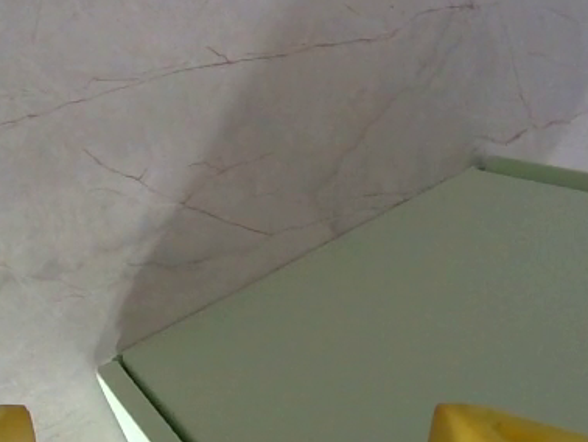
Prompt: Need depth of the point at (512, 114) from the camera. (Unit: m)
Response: Approximately 0.233 meters.

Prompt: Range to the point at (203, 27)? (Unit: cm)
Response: 15.5 centimeters, roughly.

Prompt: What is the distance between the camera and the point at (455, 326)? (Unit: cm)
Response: That's 14.8 centimeters.

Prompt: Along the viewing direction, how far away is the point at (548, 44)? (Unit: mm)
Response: Depth: 238 millimeters.

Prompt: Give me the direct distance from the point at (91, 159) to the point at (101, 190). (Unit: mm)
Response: I'd say 8 millimeters.

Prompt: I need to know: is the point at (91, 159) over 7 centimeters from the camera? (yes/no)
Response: Yes.

